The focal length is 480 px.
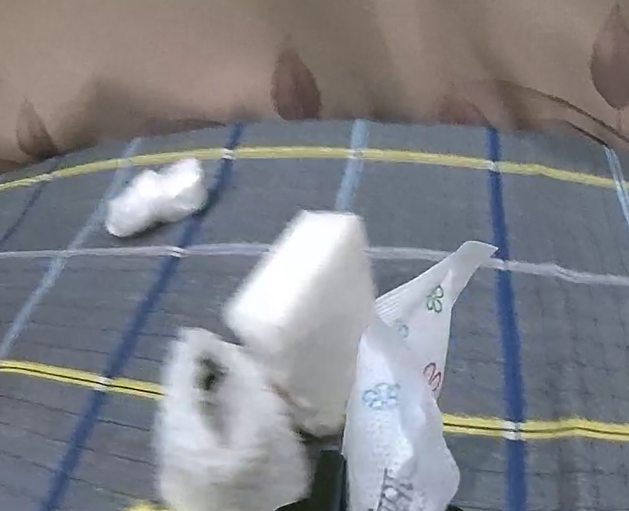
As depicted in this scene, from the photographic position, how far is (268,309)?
0.527 feet

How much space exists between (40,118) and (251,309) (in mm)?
408

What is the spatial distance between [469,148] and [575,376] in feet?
0.68

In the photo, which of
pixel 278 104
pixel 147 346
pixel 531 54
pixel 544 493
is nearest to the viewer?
pixel 544 493

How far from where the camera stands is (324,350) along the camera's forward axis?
0.18 m

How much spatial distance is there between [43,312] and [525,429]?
0.984 ft

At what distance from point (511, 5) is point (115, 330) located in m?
0.35

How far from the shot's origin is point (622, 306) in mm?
228

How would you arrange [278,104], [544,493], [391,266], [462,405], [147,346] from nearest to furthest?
[544,493], [462,405], [147,346], [391,266], [278,104]

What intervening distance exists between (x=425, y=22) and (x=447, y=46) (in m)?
0.03

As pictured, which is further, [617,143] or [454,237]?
[617,143]

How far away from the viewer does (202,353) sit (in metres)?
0.15

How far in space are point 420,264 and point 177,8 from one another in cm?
28.9

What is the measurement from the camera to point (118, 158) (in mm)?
415

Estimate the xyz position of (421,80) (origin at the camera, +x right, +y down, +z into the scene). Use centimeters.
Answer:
(8.1, -14.3, 36.0)

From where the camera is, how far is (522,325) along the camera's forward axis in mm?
227

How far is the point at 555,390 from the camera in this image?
0.638 ft

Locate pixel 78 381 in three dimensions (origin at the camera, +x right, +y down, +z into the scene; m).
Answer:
(-0.133, 0.064, 0.236)

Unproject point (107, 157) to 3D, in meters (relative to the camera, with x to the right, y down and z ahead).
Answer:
(-0.197, -0.099, 0.422)

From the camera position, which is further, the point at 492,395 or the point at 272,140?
the point at 272,140

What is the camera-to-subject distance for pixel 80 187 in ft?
1.33

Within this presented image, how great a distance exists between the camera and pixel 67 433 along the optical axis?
0.21 metres

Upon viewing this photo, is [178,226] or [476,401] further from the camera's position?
[178,226]
